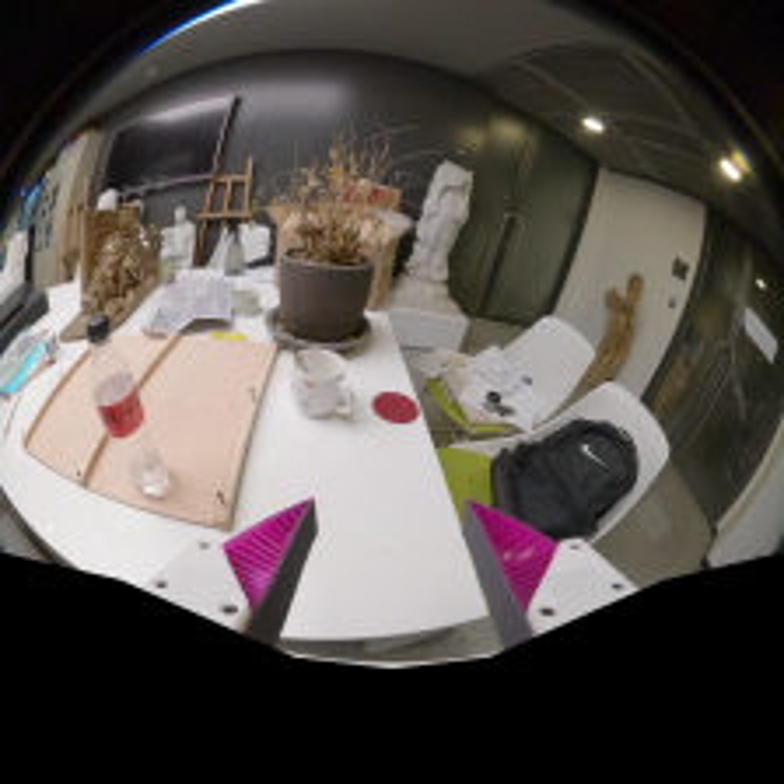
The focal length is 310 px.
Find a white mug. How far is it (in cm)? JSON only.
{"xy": [320, 386], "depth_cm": 46.1}
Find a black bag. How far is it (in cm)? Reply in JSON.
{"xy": [558, 484], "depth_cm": 71.0}
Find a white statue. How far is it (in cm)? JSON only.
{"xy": [446, 211], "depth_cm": 200.2}
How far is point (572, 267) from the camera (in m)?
3.259
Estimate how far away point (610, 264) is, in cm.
264.4
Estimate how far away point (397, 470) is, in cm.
45.6
